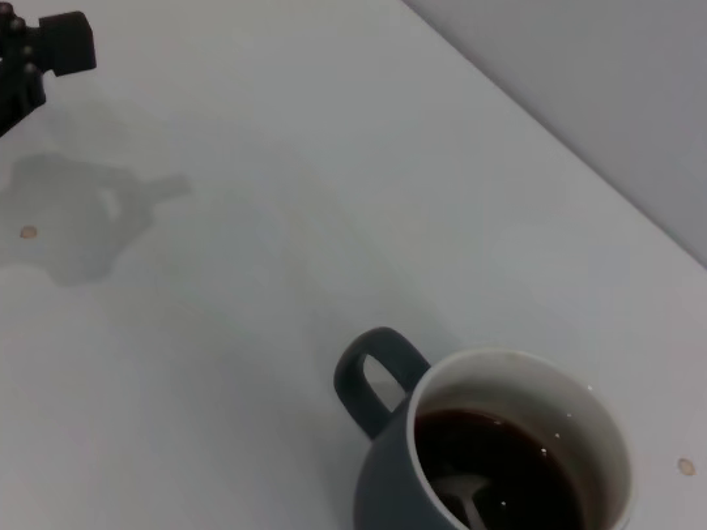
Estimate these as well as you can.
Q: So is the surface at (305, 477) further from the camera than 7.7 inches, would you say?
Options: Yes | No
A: Yes
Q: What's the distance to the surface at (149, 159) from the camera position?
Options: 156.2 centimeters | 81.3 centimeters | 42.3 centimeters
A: 42.3 centimeters
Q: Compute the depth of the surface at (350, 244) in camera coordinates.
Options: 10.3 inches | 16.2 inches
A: 16.2 inches
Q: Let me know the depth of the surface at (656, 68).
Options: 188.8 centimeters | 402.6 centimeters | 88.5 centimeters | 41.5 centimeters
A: 41.5 centimeters
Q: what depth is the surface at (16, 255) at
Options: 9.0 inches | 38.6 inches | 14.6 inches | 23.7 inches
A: 14.6 inches
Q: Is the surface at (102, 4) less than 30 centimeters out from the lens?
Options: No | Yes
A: No
